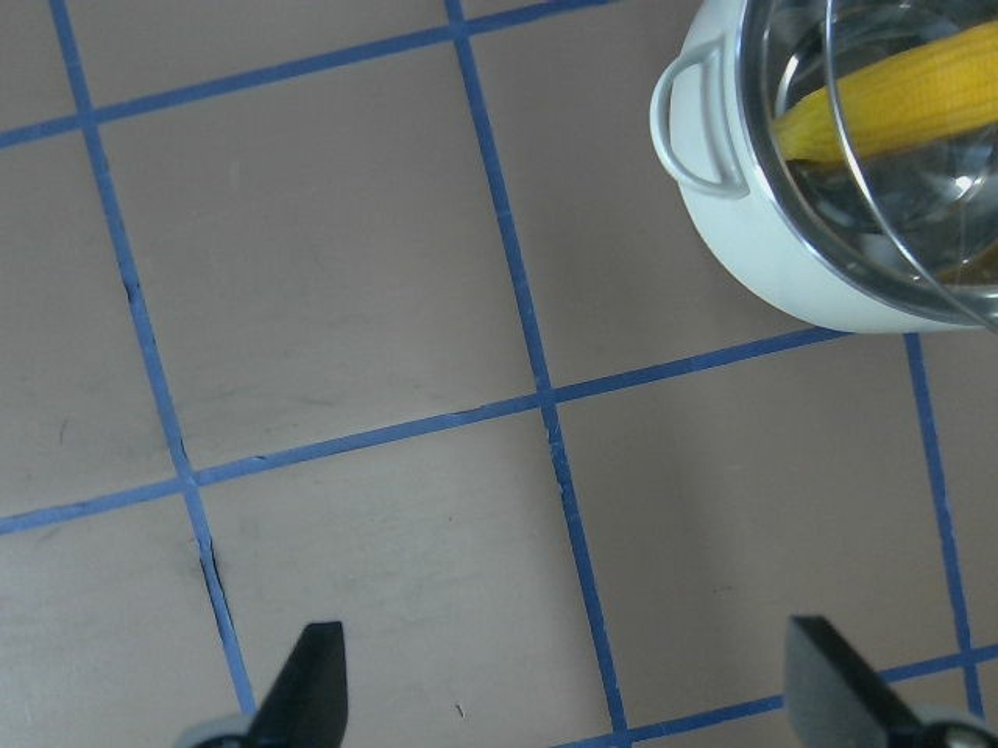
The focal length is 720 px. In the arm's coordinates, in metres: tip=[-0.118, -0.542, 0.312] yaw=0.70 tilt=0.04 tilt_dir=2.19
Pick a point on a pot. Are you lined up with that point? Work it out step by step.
Pot: pixel (844, 257)
Going straight down, the gripper lands at: (521, 432)
Error right in the picture ≈ 0.145 m
Error up in the picture ≈ 0.099 m
Picture right, in the arm's axes = (cos(yaw), sin(yaw)) = (cos(0.70), sin(0.70)) = (0.765, 0.644)
Picture up, in the arm's axes = (-sin(yaw), cos(yaw)) = (-0.644, 0.765)
Move = error right · picture right + error up · picture up = 0.145 · (0.765, 0.644) + 0.099 · (-0.644, 0.765) = (0.047, 0.169) m
New position = tip + move = (-0.118, -0.542) + (0.047, 0.169) = (-0.071, -0.373) m
Distance to move = √(0.047² + 0.169²) = 0.175 m
Lined up (within 0.02 m)? 0.175 ≥ 0.02, so no
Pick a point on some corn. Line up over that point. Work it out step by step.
Corn: pixel (933, 92)
Going straight down, the gripper lands at: (521, 432)
Error right in the picture ≈ 0.214 m
Error up in the picture ≈ 0.189 m
Picture right, in the arm's axes = (cos(yaw), sin(yaw)) = (cos(0.70), sin(0.70)) = (0.765, 0.644)
Picture up, in the arm's axes = (-sin(yaw), cos(yaw)) = (-0.644, 0.765)
Move = error right · picture right + error up · picture up = 0.214 · (0.765, 0.644) + 0.189 · (-0.644, 0.765) = (0.042, 0.282) m
New position = tip + move = (-0.118, -0.542) + (0.042, 0.282) = (-0.076, -0.260) m
Distance to move = √(0.042² + 0.282²) = 0.285 m
Already lined up (within 0.02 m)? 0.285 ≥ 0.02, so no
